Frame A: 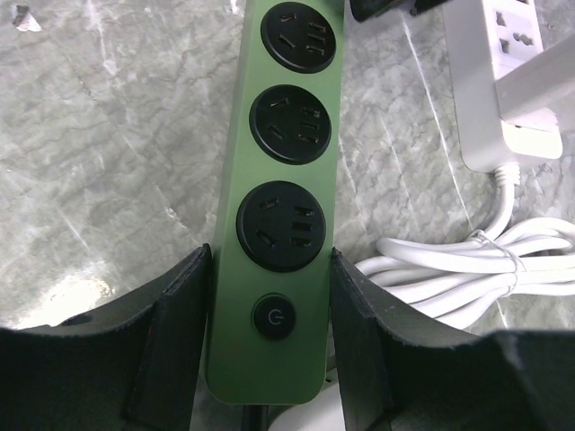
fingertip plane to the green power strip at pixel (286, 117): 4.5 centimeters.
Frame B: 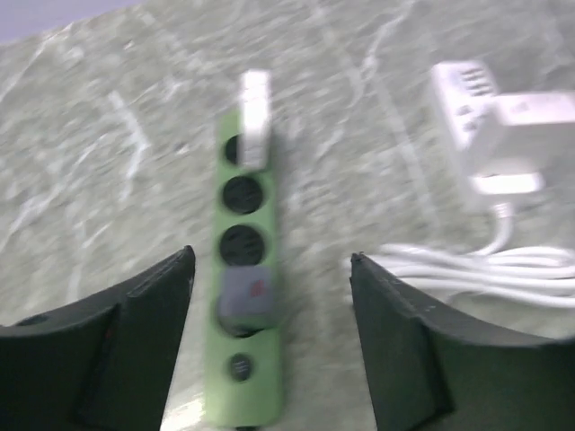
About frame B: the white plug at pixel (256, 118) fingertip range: 12.0 centimeters.
